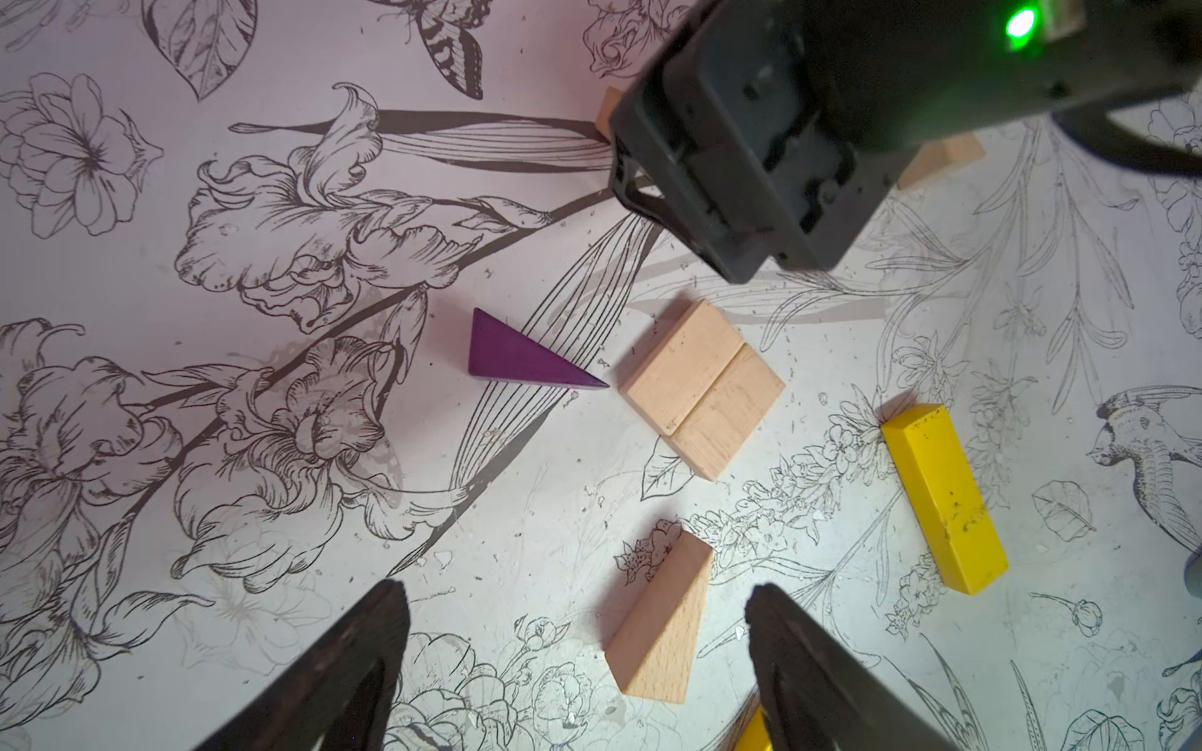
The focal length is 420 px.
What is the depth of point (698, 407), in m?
0.201
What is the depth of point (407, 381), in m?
0.191
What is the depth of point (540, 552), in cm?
19.6
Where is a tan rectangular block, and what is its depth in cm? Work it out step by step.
Location: (740, 397)
Endpoints: (687, 463), (768, 367)
Span in the image = √((768 - 687)² + (463 - 367)²) = 126 px
Physical span ≈ 6.1 cm
Distance from the camera = focal length · physical span / span in the image = 420 · 6.1 / 126 = 20.3 cm
